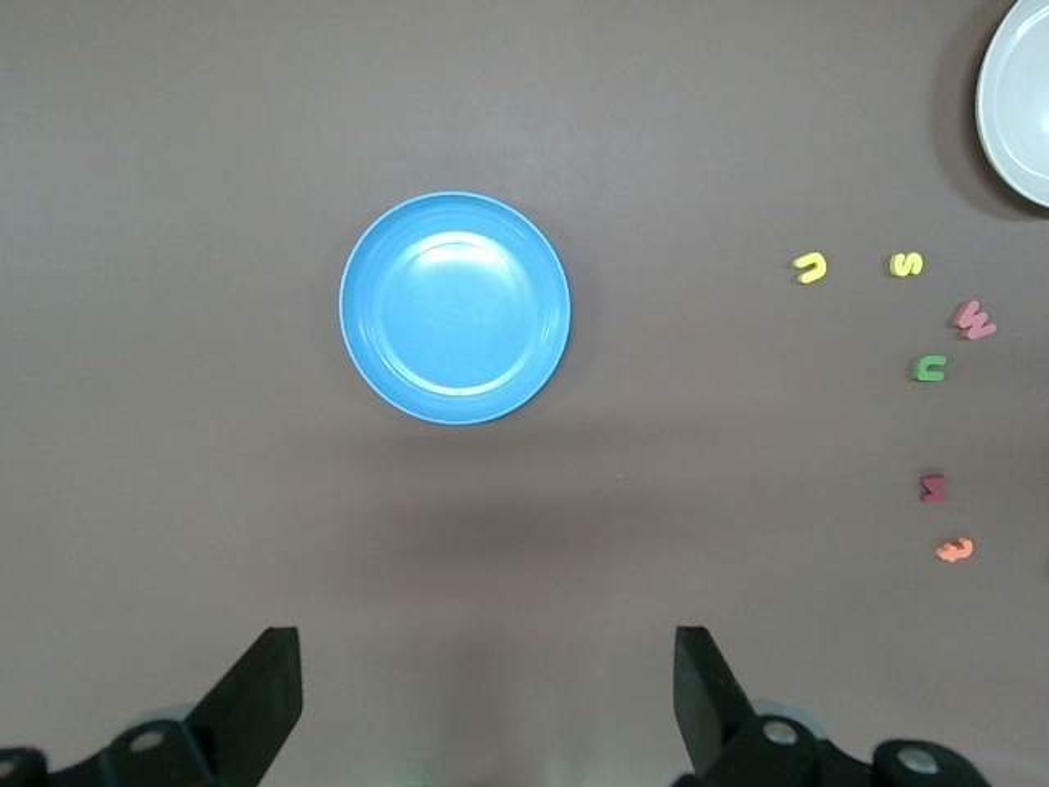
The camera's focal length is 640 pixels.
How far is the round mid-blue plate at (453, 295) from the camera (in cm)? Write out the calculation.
Physical span ≈ 19.8 cm
Opposite edges: (454, 192), (454, 423)
Span in pixels = 423 - 192 = 231 px
Depth = focal length × physical span / span in pixels = 640 × 19.8 / 231 = 54.9 cm
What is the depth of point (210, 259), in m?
0.558
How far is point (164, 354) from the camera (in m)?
0.574
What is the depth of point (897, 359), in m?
0.575
